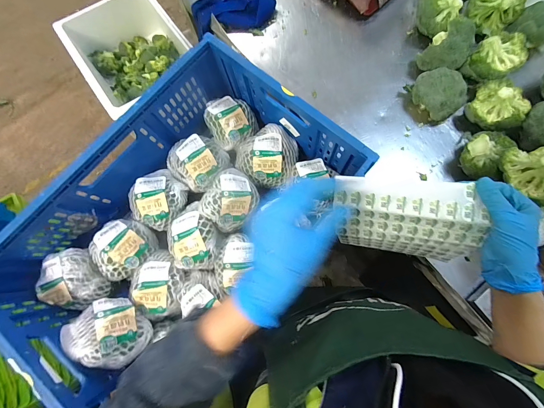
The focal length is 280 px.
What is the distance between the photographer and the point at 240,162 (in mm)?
623

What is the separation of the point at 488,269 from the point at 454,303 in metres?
0.337

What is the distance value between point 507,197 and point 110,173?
66.8 centimetres

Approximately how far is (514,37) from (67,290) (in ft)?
3.701

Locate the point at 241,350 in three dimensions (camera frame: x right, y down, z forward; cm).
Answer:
(-3.3, 16.1, 31.7)

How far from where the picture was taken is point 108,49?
4.542 feet

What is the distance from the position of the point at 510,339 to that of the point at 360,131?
1.690 feet

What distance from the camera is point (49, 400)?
429mm

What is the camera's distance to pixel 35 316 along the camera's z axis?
52.1cm

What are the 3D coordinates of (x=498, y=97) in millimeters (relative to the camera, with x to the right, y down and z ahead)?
(536, -252, 607)

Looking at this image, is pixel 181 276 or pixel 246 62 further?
pixel 181 276

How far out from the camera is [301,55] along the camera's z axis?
2.533ft

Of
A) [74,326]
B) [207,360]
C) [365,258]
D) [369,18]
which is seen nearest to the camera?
[207,360]

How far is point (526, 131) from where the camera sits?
0.619m

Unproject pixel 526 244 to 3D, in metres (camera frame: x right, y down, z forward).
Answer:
(0.302, 0.048, 0.311)

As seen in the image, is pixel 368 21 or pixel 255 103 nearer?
pixel 255 103

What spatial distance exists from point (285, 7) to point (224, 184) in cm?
63.0

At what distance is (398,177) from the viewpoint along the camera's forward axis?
67.8 cm

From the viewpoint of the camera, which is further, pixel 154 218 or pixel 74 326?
pixel 154 218

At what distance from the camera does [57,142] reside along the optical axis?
178.6cm

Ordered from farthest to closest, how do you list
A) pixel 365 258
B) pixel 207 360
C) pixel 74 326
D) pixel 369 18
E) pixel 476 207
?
pixel 365 258
pixel 369 18
pixel 74 326
pixel 476 207
pixel 207 360

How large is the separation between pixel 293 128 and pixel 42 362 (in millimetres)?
576

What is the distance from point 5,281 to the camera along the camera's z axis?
0.524 metres
